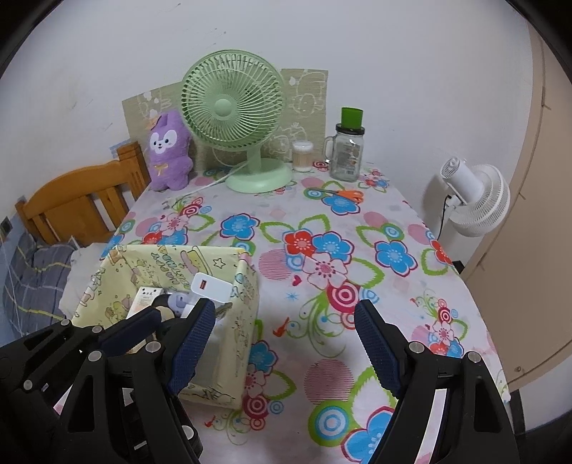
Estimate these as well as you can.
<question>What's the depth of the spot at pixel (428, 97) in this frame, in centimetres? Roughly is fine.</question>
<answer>48</answer>
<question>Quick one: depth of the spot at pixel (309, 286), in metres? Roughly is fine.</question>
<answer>0.31</answer>
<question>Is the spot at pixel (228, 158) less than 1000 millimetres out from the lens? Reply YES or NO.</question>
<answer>YES</answer>
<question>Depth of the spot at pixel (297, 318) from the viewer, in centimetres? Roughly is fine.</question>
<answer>27</answer>
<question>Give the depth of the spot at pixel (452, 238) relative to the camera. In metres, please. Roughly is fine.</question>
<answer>0.94</answer>
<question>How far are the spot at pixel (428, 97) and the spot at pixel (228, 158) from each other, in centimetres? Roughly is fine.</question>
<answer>68</answer>
